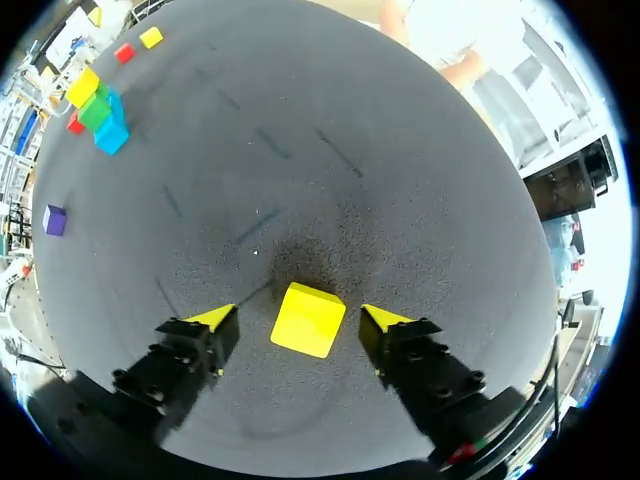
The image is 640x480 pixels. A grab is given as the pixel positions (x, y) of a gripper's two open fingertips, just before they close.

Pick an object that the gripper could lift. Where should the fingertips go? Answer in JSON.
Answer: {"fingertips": [[264, 299], [348, 325]]}

